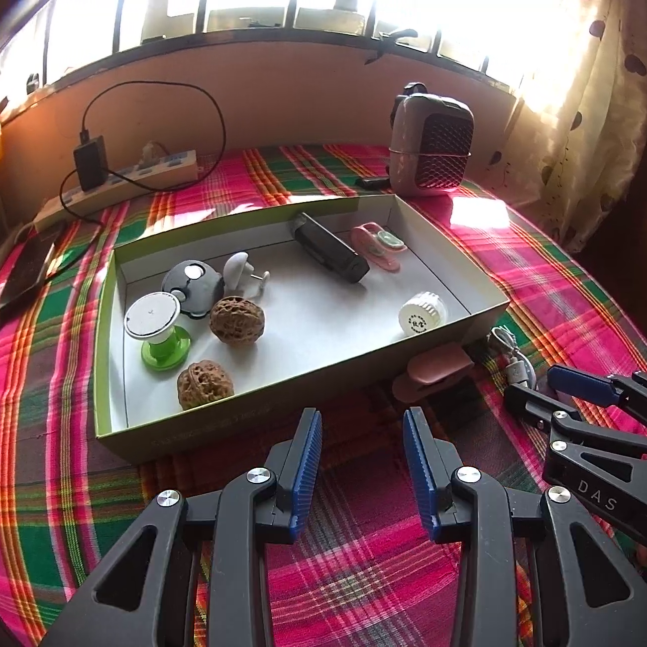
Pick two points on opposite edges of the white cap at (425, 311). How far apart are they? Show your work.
Real size ≈ 3.1 cm
Endpoints: (398, 321), (445, 304)
Apparent size = √((445 − 398)² + (321 − 304)²) = 50 px
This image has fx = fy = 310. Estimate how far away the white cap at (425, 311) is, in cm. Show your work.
Depth = focal length × real size / apparent size = 310 × 3.1 / 50 = 19.2 cm
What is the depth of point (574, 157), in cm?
50.3
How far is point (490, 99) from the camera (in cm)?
48.7
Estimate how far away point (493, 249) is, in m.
0.30
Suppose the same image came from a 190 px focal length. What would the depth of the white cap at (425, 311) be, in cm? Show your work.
Depth = focal length × real size / apparent size = 190 × 3.1 / 50 = 11.8 cm
